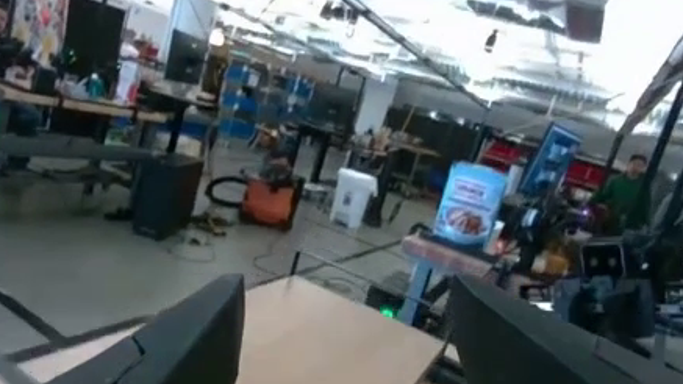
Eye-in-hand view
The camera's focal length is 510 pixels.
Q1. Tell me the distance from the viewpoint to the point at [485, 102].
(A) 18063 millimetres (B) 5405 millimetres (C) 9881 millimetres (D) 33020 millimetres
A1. B

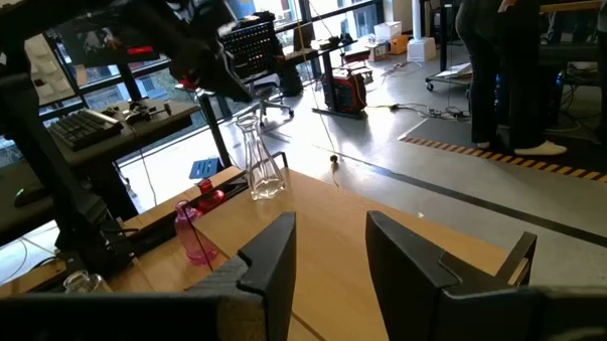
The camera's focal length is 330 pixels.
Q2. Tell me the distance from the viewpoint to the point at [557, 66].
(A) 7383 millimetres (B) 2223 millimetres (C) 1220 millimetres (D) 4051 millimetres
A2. B

